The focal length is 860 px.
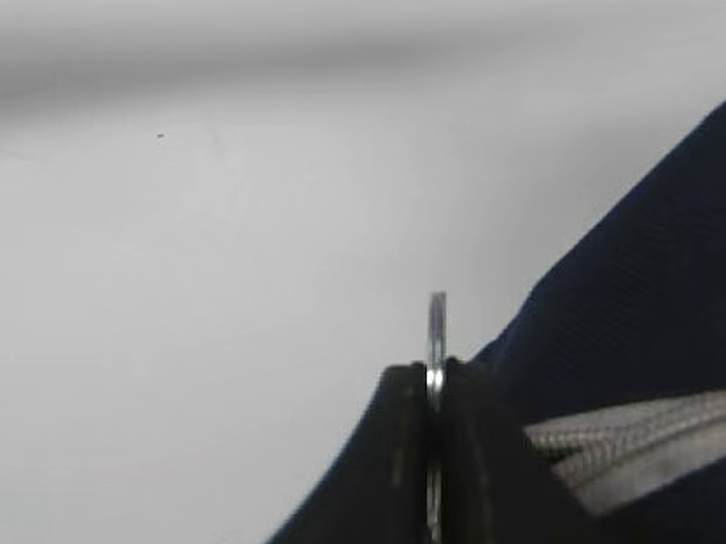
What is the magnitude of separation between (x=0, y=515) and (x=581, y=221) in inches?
11.35

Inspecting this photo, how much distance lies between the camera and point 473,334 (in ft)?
1.269

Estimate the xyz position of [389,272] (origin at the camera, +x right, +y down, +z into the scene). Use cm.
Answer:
(1.3, 0.0, 41.2)

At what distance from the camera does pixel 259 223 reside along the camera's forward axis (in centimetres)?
43.2

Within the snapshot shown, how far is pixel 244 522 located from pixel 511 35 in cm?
35.5

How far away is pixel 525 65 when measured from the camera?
20.69 inches

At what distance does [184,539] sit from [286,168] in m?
0.204

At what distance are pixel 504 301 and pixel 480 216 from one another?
5.7 centimetres

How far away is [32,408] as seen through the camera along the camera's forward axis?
1.193ft

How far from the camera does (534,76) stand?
1.697 feet

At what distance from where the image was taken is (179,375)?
1.227 feet

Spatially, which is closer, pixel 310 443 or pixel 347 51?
pixel 310 443

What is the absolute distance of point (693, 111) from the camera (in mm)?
497

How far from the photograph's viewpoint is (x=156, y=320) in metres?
0.393

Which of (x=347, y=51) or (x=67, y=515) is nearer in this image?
(x=67, y=515)

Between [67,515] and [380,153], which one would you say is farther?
[380,153]

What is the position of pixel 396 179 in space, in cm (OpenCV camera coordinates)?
(1.8, -4.9, 45.5)

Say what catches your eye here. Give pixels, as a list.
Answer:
- zipper [716, 422]
